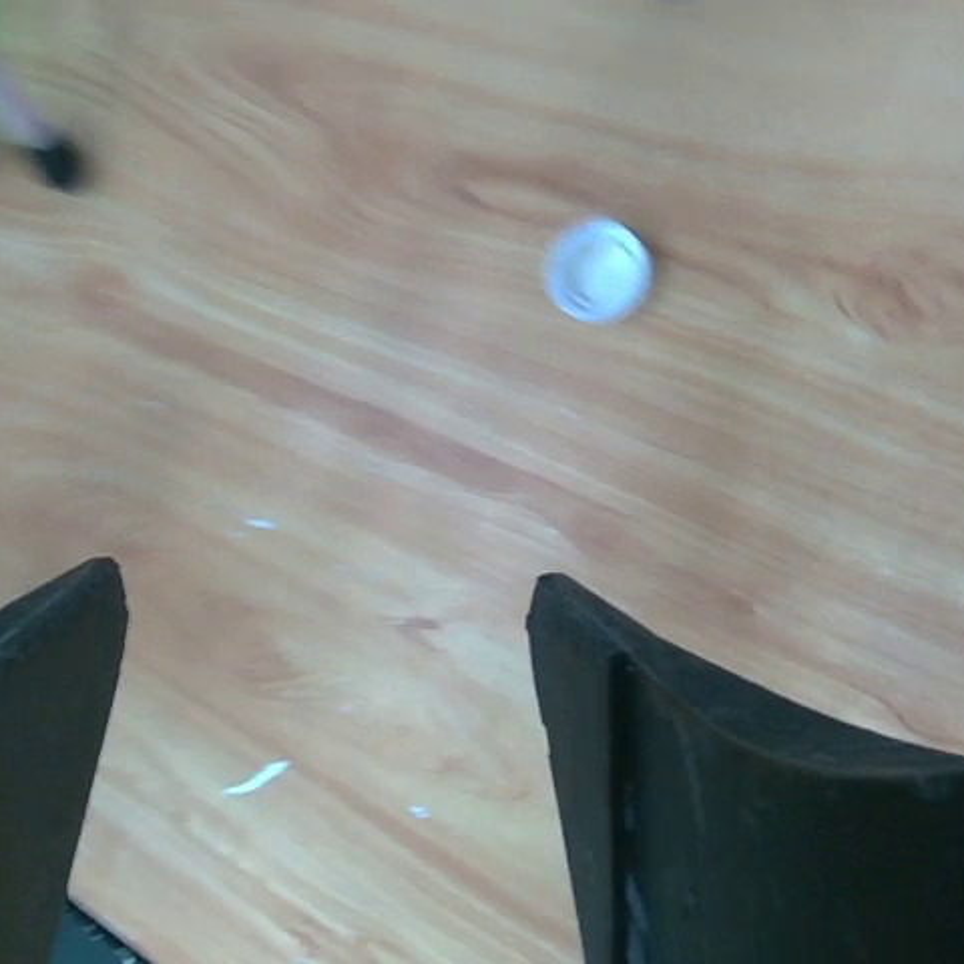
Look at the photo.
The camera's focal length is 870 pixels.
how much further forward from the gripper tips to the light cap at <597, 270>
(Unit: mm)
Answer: Something like 143 mm.
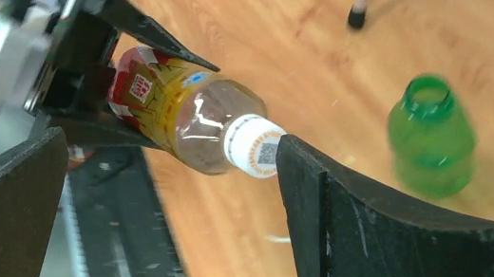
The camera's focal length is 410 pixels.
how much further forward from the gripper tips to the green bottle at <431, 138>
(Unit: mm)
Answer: Something like 71 mm.
